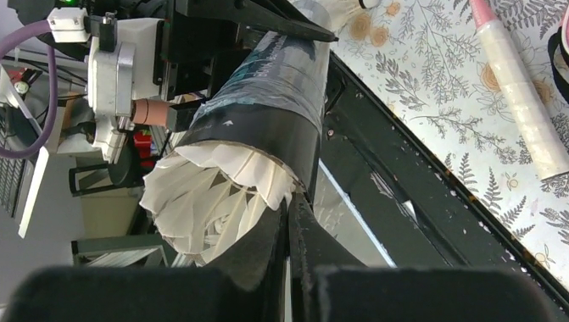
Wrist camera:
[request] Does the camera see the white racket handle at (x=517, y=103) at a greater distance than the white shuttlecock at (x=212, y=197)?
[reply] Yep
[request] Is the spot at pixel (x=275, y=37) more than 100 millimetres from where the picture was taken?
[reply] Yep
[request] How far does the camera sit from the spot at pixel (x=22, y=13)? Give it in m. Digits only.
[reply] 0.269
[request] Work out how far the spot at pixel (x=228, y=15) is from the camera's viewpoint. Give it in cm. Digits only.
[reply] 26.4
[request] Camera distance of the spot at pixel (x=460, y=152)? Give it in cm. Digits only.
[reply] 40.7
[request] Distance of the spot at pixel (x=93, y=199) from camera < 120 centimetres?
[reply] Nope
